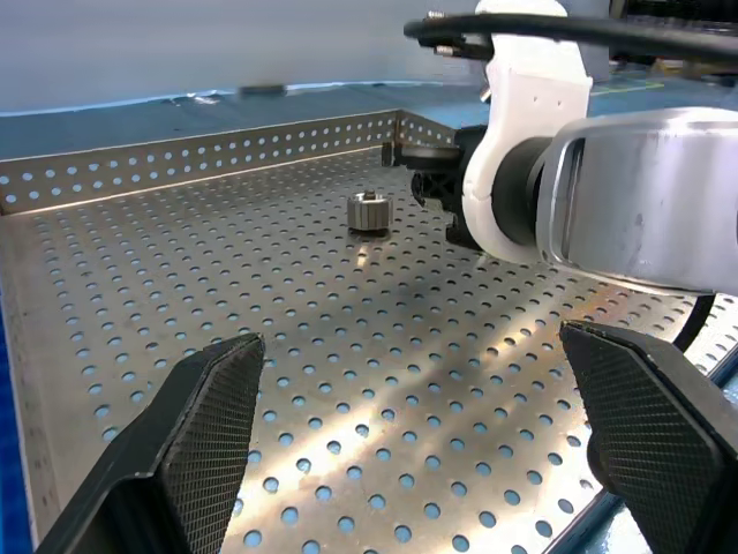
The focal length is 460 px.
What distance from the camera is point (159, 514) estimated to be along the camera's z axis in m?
0.06

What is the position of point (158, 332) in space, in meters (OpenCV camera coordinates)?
(-0.118, 0.030, 0.255)

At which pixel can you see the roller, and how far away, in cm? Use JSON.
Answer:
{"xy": [369, 210], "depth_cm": 35.1}

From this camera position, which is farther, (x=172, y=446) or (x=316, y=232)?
(x=316, y=232)

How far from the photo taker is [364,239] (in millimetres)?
361

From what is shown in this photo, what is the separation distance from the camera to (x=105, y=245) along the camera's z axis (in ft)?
1.06

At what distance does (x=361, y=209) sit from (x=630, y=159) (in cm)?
23.6

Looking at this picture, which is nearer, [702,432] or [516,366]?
[702,432]

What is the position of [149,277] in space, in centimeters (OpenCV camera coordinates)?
(-14.3, -0.1, 29.6)

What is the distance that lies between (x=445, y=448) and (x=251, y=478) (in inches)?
3.39

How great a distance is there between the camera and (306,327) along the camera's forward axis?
0.27m

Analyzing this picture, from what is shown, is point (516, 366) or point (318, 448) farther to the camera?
point (516, 366)

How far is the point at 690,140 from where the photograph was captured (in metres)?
0.12

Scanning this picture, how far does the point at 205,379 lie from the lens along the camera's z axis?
0.08 meters

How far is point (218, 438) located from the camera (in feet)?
0.25

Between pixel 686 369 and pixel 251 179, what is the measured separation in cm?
41.7

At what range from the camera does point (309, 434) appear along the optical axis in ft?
0.68

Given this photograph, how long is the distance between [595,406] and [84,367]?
0.774 ft
